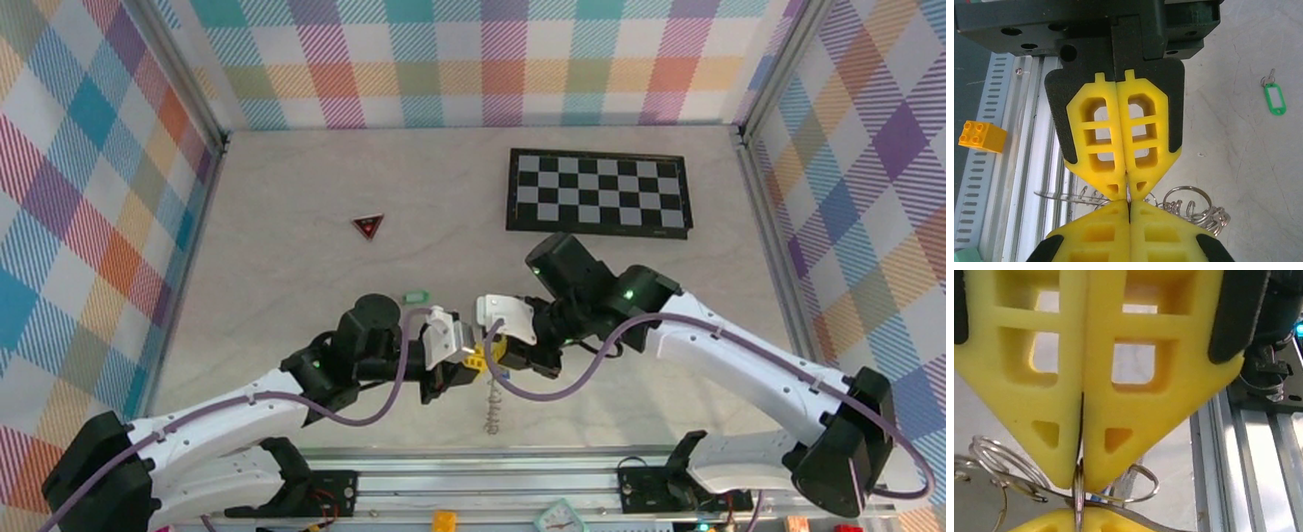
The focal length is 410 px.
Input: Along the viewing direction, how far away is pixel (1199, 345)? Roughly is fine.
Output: 0.06 m.
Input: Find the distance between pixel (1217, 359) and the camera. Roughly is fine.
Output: 0.07 m.
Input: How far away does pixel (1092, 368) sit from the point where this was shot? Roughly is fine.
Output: 0.07 m.
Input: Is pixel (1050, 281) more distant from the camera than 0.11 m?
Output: No.
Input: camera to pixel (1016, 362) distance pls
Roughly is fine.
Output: 0.07 m.
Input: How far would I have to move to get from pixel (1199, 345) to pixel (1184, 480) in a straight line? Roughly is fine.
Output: 0.25 m.
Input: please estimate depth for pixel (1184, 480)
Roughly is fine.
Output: 0.30 m.
